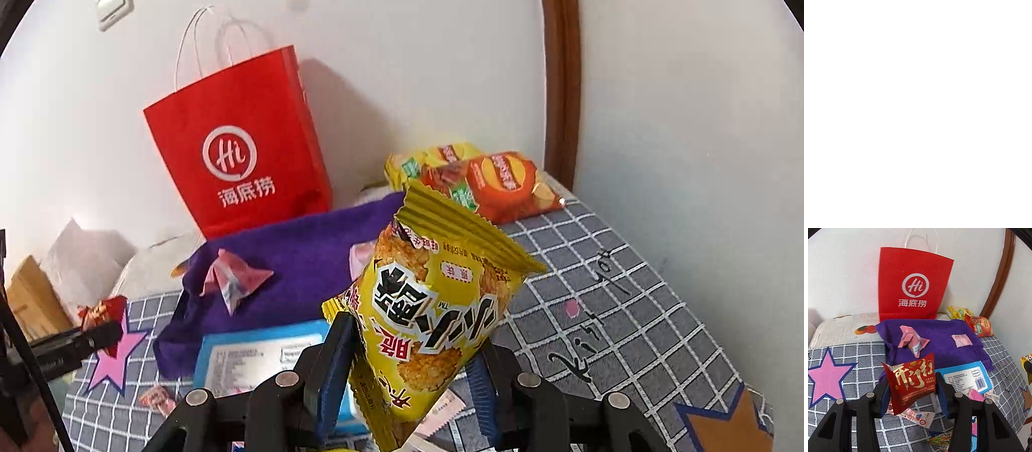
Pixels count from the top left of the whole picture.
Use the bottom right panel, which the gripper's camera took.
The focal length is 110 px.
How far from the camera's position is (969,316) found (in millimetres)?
445

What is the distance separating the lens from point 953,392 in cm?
7.5

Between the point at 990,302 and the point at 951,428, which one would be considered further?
the point at 990,302

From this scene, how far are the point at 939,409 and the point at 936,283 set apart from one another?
14.10 inches

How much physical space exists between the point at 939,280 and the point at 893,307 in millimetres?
178

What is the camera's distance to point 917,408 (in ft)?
0.641

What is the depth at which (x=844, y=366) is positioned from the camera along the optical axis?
22.0cm

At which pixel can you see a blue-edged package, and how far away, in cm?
(967,376), 21.4 cm

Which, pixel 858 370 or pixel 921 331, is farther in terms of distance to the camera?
pixel 921 331

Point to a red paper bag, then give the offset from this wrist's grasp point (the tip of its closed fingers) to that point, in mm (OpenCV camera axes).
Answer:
(914, 284), offset (-8, -212, 166)

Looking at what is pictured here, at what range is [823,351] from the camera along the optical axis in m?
0.223

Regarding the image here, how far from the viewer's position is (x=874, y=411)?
0.056m

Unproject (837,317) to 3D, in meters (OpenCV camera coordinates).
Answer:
(-0.358, -0.107, 0.353)

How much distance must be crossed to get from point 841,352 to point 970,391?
34.5 centimetres

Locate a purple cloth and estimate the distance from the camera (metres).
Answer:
[933, 338], 0.364 metres

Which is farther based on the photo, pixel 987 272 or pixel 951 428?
pixel 987 272

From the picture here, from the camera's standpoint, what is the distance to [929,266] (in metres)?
0.259

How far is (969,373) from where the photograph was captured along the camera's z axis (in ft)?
0.722

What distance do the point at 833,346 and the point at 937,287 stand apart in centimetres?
38.5

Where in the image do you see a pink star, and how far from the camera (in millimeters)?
(828, 378), 182 millimeters

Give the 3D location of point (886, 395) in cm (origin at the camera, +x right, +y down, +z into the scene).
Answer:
(-2.7, 4.5, 7.6)
